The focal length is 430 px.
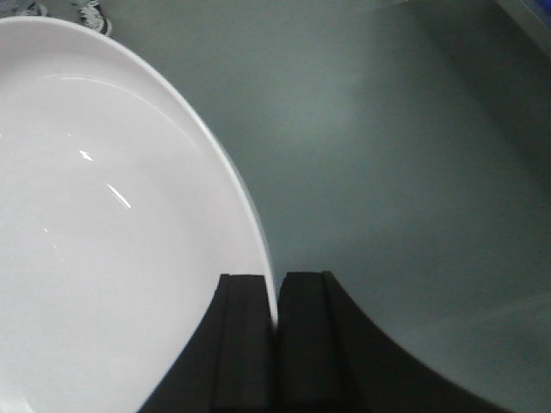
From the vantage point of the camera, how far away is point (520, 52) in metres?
1.520

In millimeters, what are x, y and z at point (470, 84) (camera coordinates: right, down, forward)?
(663, -365, 1453)

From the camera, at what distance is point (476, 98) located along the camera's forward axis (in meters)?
1.415

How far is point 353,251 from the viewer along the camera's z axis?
3.765 ft

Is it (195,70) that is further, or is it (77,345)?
(195,70)

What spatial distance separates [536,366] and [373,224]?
48.9cm

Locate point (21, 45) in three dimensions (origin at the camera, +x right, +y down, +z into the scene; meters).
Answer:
(-0.083, -0.049, 0.142)

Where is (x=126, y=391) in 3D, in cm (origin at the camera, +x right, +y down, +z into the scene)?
(-5.3, 7.2, 15.5)

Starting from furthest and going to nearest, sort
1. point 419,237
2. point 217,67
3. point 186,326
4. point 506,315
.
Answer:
point 217,67 → point 419,237 → point 506,315 → point 186,326

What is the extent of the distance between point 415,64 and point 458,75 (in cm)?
15.0

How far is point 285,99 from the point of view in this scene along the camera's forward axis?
4.936 feet

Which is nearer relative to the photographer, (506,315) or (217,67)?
(506,315)

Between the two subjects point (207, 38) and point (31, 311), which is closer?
point (31, 311)

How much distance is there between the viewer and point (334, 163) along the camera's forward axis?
1325mm

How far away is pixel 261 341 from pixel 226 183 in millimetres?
57

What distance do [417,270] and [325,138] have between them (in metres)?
0.512

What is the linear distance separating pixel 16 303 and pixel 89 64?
97 millimetres

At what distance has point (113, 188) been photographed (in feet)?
0.514

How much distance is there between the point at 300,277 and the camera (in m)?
0.107

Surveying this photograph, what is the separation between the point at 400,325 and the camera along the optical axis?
1036 mm

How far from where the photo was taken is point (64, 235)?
0.163m

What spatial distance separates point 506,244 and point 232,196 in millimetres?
1172

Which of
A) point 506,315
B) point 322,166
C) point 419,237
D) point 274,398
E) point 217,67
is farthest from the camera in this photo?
point 217,67
